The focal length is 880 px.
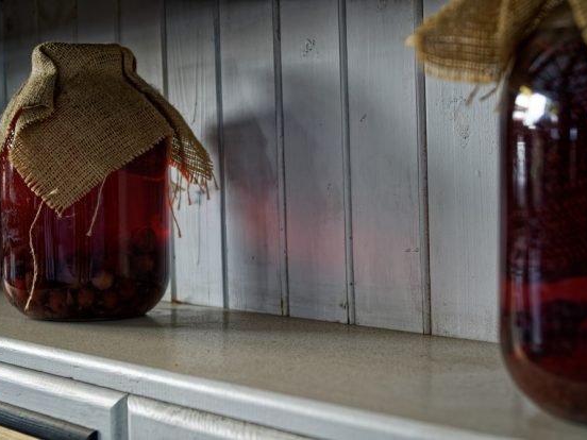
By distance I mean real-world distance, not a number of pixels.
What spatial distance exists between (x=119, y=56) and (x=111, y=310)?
0.28 metres

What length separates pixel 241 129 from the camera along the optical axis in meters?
1.00

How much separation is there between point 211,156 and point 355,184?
0.24m

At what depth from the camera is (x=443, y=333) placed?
0.81m

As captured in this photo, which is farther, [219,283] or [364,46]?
[219,283]

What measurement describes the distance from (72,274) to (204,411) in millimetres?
353

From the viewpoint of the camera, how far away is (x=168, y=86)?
43.7 inches

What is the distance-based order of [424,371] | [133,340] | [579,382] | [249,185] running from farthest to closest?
[249,185]
[133,340]
[424,371]
[579,382]

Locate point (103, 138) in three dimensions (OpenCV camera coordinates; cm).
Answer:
(-19, -8, 88)

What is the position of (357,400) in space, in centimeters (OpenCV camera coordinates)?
(4, 11, 53)

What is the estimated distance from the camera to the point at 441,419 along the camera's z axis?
49 cm

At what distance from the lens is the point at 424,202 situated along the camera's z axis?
2.67 feet

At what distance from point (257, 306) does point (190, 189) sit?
0.18 m

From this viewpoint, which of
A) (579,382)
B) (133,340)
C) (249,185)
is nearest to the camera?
(579,382)

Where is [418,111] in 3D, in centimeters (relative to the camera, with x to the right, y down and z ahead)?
(12, -10, 82)

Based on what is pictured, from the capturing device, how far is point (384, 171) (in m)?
0.85

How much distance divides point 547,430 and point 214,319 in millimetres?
520

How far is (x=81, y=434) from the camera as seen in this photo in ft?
2.23

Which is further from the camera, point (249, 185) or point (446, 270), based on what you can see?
point (249, 185)

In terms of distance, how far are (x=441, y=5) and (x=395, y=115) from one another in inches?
4.4

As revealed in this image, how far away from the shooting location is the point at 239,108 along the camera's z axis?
100 cm

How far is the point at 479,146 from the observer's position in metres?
0.77

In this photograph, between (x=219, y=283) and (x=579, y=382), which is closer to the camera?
(x=579, y=382)
